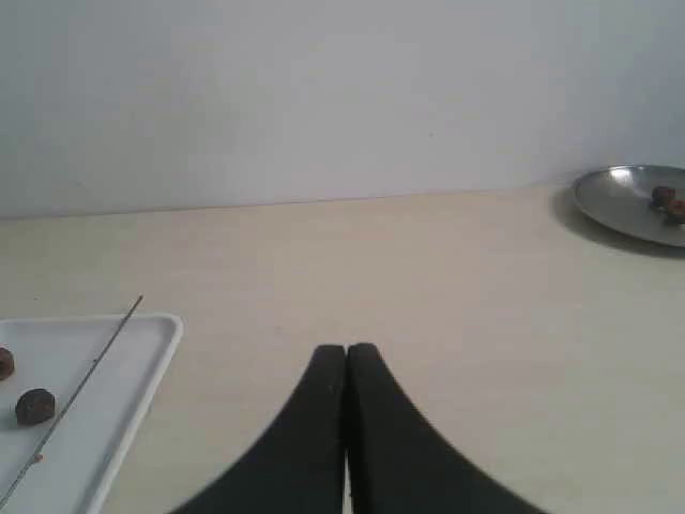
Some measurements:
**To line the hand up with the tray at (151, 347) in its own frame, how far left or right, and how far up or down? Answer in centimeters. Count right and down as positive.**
-15.4, 16.5

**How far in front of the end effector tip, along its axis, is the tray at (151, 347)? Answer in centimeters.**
27.8

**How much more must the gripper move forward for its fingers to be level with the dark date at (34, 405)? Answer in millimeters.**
202

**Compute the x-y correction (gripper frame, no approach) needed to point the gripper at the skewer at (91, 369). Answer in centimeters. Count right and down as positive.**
-19.4, 17.0

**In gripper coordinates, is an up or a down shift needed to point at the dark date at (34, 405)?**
down

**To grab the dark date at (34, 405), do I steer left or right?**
left

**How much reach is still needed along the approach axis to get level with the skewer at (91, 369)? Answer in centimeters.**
25.5

